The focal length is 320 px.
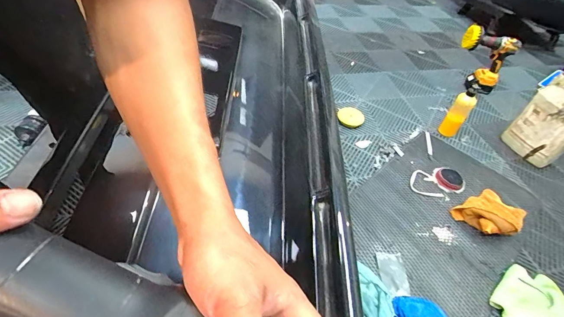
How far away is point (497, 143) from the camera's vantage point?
1.236 m

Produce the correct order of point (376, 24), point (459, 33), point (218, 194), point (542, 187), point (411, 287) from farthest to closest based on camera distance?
1. point (376, 24)
2. point (459, 33)
3. point (542, 187)
4. point (411, 287)
5. point (218, 194)

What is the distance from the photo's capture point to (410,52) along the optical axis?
1.645 meters

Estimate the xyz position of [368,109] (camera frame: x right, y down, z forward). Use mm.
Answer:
(352, -200, 1302)

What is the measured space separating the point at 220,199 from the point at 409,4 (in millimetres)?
2345

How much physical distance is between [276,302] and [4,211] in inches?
6.60

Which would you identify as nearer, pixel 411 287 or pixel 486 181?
pixel 411 287

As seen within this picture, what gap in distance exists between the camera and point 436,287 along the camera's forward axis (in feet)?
2.623

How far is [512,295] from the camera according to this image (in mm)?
768

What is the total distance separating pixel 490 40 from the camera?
4.468ft

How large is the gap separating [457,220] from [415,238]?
0.521 ft

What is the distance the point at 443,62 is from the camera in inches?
63.37

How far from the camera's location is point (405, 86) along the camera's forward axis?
1465mm

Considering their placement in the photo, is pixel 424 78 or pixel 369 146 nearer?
pixel 369 146

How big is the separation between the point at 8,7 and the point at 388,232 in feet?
2.965

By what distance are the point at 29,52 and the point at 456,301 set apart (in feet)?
3.204

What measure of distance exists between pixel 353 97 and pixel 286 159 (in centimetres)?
91.7

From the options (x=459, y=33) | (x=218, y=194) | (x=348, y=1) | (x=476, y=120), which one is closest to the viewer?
(x=218, y=194)

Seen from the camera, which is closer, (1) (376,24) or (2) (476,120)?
(2) (476,120)

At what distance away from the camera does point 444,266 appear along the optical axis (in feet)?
2.761

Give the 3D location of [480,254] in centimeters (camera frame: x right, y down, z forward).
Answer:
(54.4, 26.4, 87.4)

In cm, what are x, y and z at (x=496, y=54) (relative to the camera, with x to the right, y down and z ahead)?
(93.4, -45.3, 139.0)

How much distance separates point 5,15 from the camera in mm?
398
